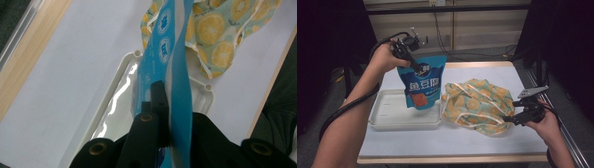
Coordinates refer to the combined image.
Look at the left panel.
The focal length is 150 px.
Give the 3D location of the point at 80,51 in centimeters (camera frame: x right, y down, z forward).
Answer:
(-15.5, -7.5, 34.6)

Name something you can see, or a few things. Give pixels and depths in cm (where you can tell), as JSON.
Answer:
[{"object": "pouch", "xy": [175, 70]}, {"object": "tray", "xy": [119, 97], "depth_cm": 33.9}]

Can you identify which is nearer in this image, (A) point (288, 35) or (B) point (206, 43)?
(B) point (206, 43)

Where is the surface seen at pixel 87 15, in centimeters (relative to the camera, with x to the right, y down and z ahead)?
(-14.4, -16.2, 35.3)

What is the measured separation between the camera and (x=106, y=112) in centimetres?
33.6

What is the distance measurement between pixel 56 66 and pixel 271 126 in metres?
0.618

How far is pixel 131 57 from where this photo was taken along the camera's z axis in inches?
12.90

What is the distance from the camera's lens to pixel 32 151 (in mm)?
324

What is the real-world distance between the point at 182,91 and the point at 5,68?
434 mm

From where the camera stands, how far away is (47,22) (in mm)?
352

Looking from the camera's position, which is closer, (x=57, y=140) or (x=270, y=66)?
(x=57, y=140)

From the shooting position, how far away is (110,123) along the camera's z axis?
1.097 feet

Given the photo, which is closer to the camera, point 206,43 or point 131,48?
point 206,43

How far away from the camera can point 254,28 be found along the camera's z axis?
0.353 meters

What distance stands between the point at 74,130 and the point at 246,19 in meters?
0.413

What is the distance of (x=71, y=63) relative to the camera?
0.343 metres

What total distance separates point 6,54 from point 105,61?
101.8 centimetres

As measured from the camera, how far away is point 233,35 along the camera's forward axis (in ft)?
0.919
